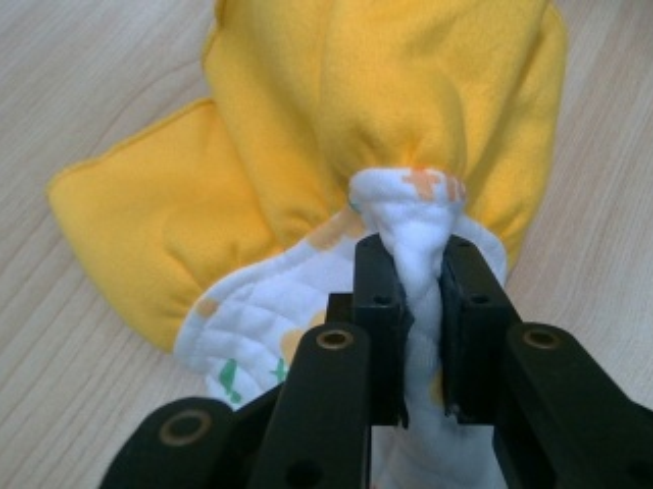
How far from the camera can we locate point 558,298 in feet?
0.559

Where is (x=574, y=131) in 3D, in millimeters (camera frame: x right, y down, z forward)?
(112, -51, 189)

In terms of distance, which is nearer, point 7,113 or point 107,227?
point 107,227

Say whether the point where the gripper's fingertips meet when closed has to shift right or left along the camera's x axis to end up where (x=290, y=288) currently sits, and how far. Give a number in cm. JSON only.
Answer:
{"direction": "left", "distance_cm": 2.9}

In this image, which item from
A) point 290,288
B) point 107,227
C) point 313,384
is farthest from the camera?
point 107,227

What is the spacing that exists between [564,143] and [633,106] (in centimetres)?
4.0

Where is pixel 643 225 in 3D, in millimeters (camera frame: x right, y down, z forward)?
(135, -8, 176)

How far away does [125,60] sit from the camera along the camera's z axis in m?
0.214

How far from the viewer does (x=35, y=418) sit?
0.568ft

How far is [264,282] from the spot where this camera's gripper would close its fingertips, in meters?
0.040

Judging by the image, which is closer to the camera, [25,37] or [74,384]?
[74,384]

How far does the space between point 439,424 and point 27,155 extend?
0.205 metres

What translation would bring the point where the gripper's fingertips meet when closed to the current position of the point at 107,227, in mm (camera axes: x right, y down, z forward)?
(-89, -13, 35)

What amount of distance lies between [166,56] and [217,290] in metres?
0.135

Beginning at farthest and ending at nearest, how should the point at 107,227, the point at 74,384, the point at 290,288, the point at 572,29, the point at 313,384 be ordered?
the point at 572,29 → the point at 74,384 → the point at 107,227 → the point at 290,288 → the point at 313,384

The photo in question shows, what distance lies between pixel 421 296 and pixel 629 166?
155 millimetres

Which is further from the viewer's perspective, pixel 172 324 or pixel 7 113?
pixel 7 113

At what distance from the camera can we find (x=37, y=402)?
0.573 feet

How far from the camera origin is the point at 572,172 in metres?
0.185

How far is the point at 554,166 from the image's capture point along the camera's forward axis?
0.609 feet

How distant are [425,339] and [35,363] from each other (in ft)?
0.527

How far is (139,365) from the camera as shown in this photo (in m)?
0.176

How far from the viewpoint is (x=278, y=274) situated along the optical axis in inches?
4.95

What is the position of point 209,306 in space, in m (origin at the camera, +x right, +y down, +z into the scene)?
(-0.035, 0.019, 0.137)

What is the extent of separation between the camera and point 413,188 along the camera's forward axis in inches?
3.37

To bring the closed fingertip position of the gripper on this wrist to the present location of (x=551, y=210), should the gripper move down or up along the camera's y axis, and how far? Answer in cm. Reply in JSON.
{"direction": "up", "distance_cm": 2.2}

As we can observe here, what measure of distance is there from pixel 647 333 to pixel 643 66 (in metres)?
0.126
